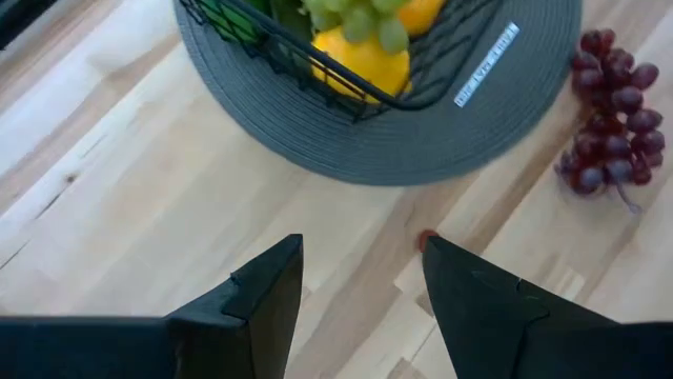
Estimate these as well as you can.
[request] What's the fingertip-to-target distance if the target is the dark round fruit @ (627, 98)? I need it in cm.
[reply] around 27.3 centimeters
